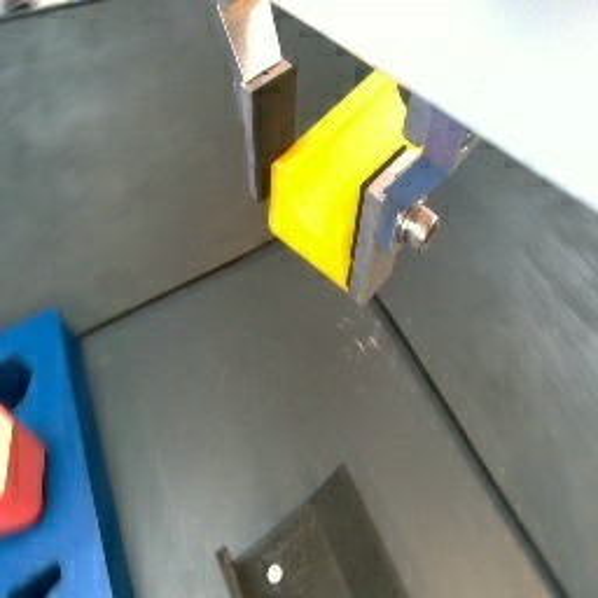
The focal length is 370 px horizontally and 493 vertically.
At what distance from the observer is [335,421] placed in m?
0.344

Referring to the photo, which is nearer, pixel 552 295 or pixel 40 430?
pixel 40 430

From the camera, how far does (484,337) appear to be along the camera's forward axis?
33.3 cm

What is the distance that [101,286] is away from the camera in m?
0.357

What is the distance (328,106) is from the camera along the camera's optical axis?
16.65 inches

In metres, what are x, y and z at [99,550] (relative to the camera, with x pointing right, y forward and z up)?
(-0.129, 0.243, -0.125)

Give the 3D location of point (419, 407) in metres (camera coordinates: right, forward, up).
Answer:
(0.124, 0.354, -0.077)

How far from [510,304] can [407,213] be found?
0.272 m

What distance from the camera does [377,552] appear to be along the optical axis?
26.6cm

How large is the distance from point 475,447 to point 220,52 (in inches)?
14.83

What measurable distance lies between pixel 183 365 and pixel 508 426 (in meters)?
0.300

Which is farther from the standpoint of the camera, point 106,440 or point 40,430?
point 106,440

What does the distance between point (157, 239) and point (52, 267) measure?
3.78 inches

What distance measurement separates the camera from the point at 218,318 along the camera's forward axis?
38.2cm

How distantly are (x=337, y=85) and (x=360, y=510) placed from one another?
341 mm

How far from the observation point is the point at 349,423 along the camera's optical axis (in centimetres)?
34.3

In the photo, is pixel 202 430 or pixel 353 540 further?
pixel 202 430

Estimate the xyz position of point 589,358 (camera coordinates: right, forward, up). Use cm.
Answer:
(23.9, 29.0, -3.4)

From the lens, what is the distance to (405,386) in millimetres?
363

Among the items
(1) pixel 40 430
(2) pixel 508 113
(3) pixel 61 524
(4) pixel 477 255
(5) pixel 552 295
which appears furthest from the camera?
(4) pixel 477 255

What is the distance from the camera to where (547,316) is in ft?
1.009

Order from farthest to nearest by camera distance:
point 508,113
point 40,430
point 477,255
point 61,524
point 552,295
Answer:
point 477,255
point 552,295
point 40,430
point 61,524
point 508,113

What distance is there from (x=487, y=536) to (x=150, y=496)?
28.6 cm
